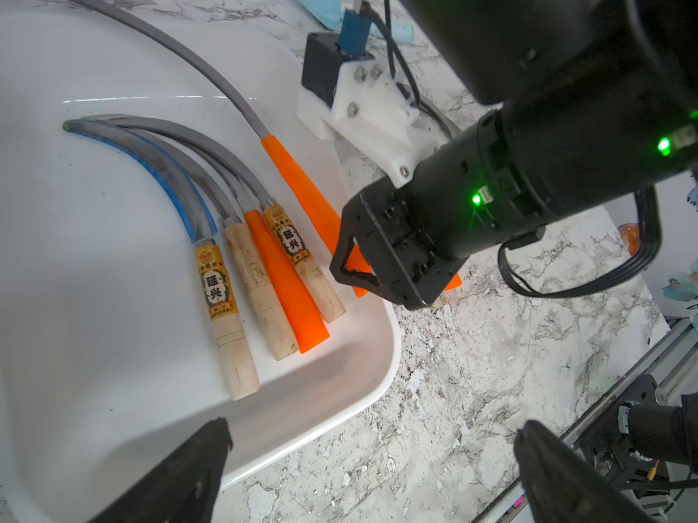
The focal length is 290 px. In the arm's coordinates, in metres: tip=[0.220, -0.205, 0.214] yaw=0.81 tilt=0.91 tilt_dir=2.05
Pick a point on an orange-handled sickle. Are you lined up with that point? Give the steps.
Orange-handled sickle: pixel (298, 303)
Spot straight below the gripper: (284, 404)
Gap right in the picture ≈ 0.003 m
Gap up in the picture ≈ 0.083 m
Picture right, in the arm's axes = (cos(yaw), sin(yaw)) = (cos(0.81), sin(0.81)) = (0.689, 0.724)
Picture up, in the arm's axes = (-sin(yaw), cos(yaw)) = (-0.724, 0.689)
Move = gap right × picture right + gap up × picture up = 0.003 × (0.689, 0.724) + 0.083 × (-0.724, 0.689) = (-0.058, 0.059) m
Goal = tip + move = (0.220, -0.205) + (-0.058, 0.059) = (0.162, -0.146) m
Distance to move = √((-0.058)² + 0.059²) = 0.083 m
Lined up (within 0.02 m)? 0.083 ≥ 0.02, so no
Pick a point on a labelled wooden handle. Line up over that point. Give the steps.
Labelled wooden handle: pixel (277, 331)
Spot straight below the gripper: (284, 404)
Gap right in the picture ≈ -0.014 m
Gap up in the picture ≈ 0.057 m
Picture right, in the arm's axes = (cos(yaw), sin(yaw)) = (cos(0.81), sin(0.81)) = (0.689, 0.724)
Picture up, in the arm's axes = (-sin(yaw), cos(yaw)) = (-0.724, 0.689)
Move = gap right × picture right + gap up × picture up = -0.014 × (0.689, 0.724) + 0.057 × (-0.724, 0.689) = (-0.051, 0.029) m
Goal = tip + move = (0.220, -0.205) + (-0.051, 0.029) = (0.169, -0.176) m
Distance to move = √((-0.051)² + 0.029²) = 0.059 m
Lined up before moving (within 0.02 m)? 0.059 ≥ 0.02, so no
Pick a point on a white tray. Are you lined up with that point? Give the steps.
White tray: pixel (103, 375)
Spot straight below the gripper: (284, 404)
Gap right in the picture ≈ -0.139 m
Gap up in the picture ≈ 0.023 m
Picture right, in the arm's axes = (cos(yaw), sin(yaw)) = (cos(0.81), sin(0.81)) = (0.689, 0.724)
Picture up, in the arm's axes = (-sin(yaw), cos(yaw)) = (-0.724, 0.689)
Move = gap right × picture right + gap up × picture up = -0.139 × (0.689, 0.724) + 0.023 × (-0.724, 0.689) = (-0.112, -0.085) m
Goal = tip + move = (0.220, -0.205) + (-0.112, -0.085) = (0.108, -0.290) m
Distance to move = √((-0.112)² + (-0.085)²) = 0.141 m
Lined up (within 0.02 m)? 0.141 ≥ 0.02, so no
